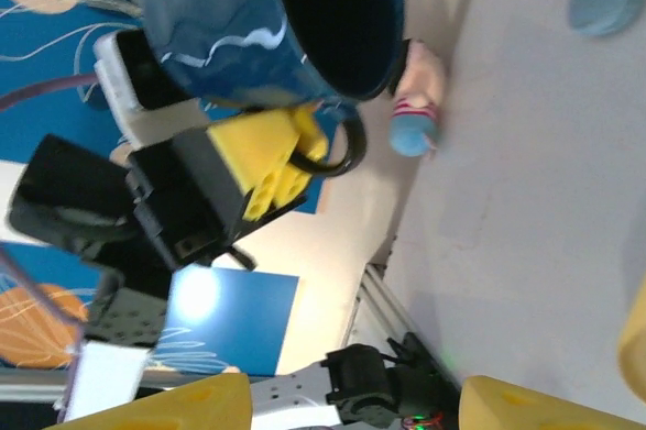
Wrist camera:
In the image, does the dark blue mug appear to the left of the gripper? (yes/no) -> Yes
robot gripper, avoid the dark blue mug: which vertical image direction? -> down
